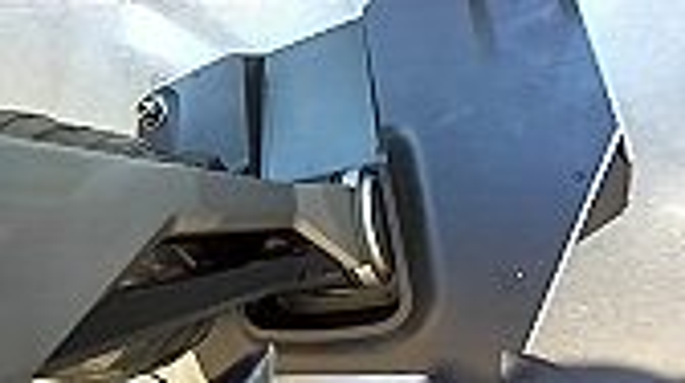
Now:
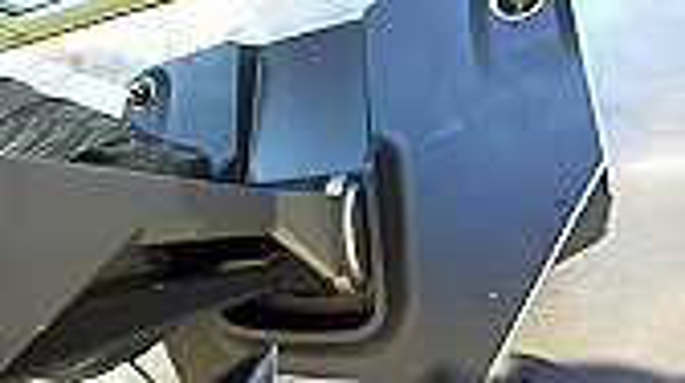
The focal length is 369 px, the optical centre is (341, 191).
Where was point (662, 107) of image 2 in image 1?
out of view
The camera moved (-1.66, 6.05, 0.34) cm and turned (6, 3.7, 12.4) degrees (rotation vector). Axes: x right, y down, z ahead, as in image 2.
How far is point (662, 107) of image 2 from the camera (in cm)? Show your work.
Same point in image 1: out of view, so can't triangulate
Depth: about 56.9 cm
